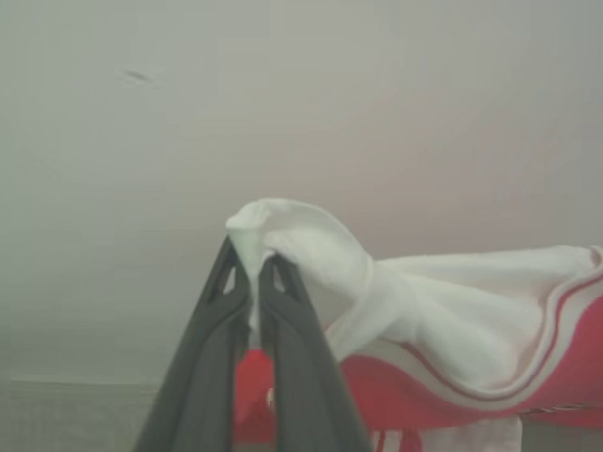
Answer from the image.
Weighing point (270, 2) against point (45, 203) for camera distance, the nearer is point (270, 2).
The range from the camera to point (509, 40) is 0.289 metres.
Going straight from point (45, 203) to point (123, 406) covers 0.177 metres.
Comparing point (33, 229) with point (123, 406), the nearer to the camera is point (123, 406).
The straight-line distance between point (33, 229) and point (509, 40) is 0.391 metres.
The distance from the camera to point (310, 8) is 0.263 metres.
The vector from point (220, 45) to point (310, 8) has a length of 0.066 metres.
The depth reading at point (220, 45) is 0.270 metres.
